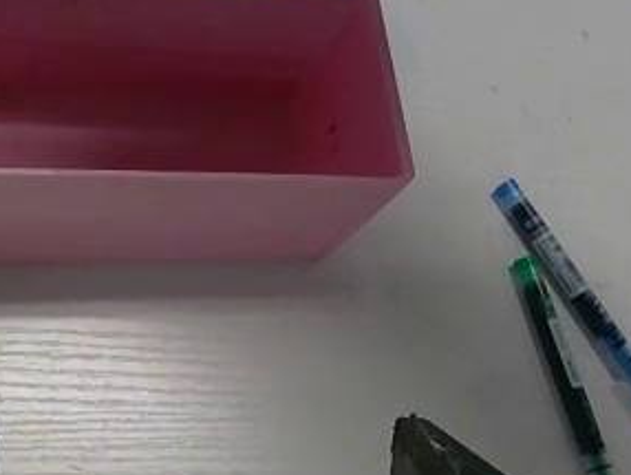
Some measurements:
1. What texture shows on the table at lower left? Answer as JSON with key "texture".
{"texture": "wood grain"}
2. How much distance separates the camera from the pink tray near (126, 219)? Give it in inches.
11.0 inches.
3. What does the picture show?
An open pink box sits on a pale tabletop next to two pens, one with a blue end and one with a green end, with a dark gripper tip at the bottom edge.
4. Estimate the true distance between the green pen near (568, 385) and the surface at (274, 292). Give it in inches.
5.0 inches.
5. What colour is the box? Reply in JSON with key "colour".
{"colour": "pink"}
